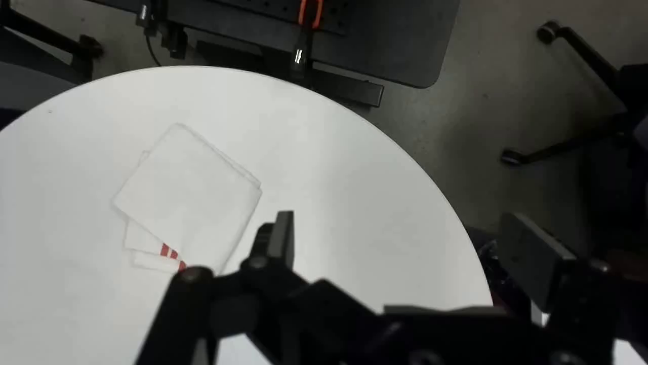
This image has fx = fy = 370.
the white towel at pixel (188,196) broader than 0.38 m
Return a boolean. false
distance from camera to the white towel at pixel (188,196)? 0.538 m
